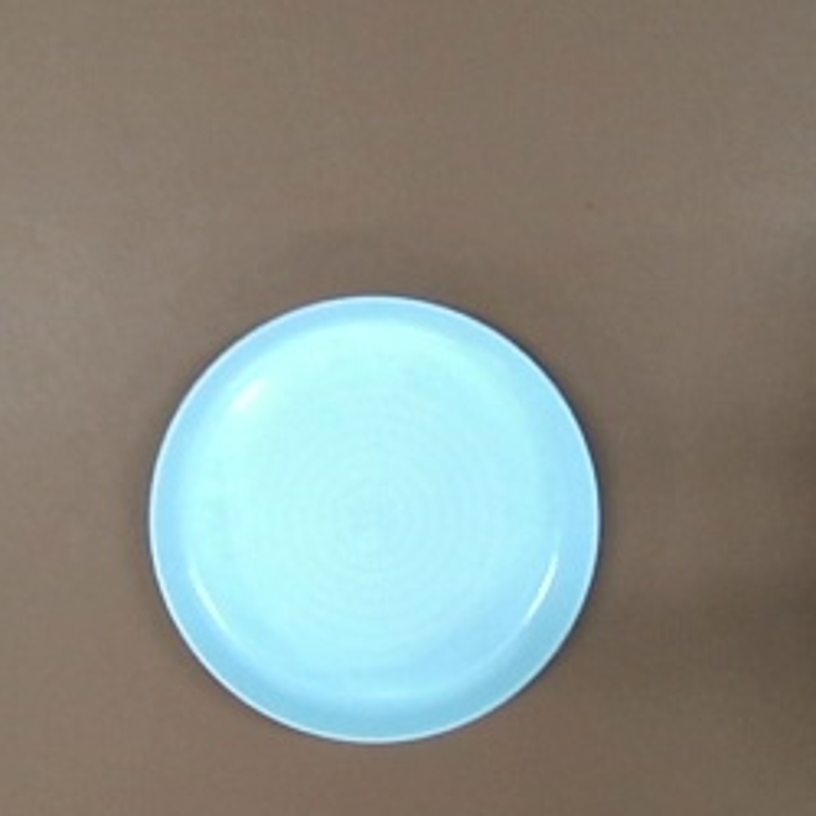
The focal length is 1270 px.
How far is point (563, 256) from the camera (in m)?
0.528
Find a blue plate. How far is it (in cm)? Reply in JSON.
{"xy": [376, 517], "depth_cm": 53.6}
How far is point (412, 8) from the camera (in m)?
0.521
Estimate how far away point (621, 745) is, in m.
0.548
